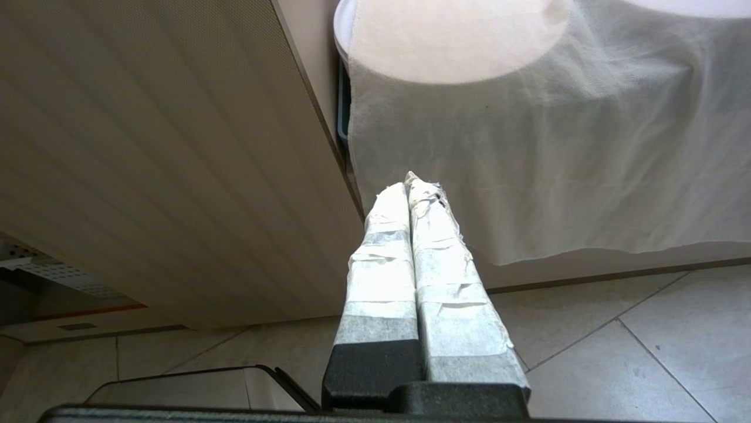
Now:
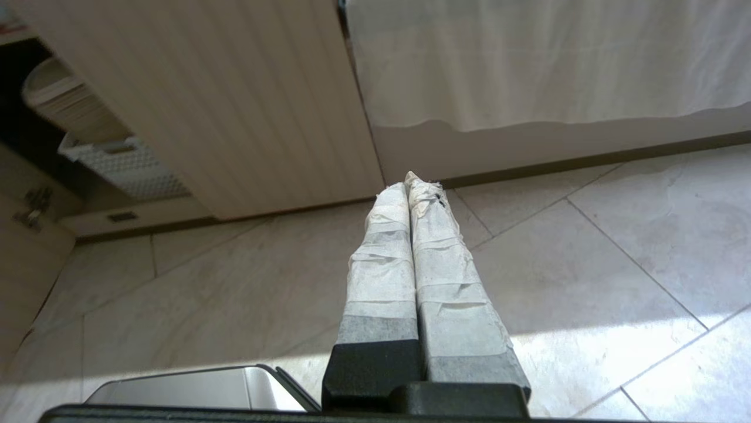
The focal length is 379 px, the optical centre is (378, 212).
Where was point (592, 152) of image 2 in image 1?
[653, 266]
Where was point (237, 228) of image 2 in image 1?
[218, 334]
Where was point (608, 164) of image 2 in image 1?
[669, 272]
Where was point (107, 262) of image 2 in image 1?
[64, 371]
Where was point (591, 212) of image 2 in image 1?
[651, 343]
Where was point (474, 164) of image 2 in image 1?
[506, 279]
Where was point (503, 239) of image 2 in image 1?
[542, 376]
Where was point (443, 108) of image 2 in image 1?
[475, 241]
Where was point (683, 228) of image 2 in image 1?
out of view
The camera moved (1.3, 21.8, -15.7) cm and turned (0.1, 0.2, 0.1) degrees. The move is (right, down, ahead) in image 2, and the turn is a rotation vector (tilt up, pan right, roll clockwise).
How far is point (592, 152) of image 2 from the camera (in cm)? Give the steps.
Match in image 1: (653, 266)
Lens distortion: small
With the camera's turn undone = (653, 266) rotated by (-0.1, -0.2, -0.1) degrees = (651, 266)
Parallax in y = 266 − 152 = 114 px
Pixels from centre = 266 − 212 = 54 px
Depth = (focal length × move down − pixels from centre × move ahead) ÷ parallax = (379 × 21.8 − 54 × (-15.7)) ÷ 114 = (8262.2 − (-847.8)) ÷ 114 = 9110 ÷ 114 = 79.9 cm
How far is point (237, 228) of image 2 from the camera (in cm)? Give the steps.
Match in image 1: (218, 334)
Lens distortion: small
With the camera's turn undone = (218, 334) rotated by (-0.1, -0.2, -0.1) degrees = (217, 335)
Parallax in y = 335 − 228 = 107 px
Pixels from centre = 335 − 212 = 123 px
Depth = (focal length × move down − pixels from centre × move ahead) ÷ parallax = (379 × 21.8 − 123 × (-15.7)) ÷ 107 = (8262.2 − (-1931.1)) ÷ 107 = 10193.3 ÷ 107 = 95.3 cm
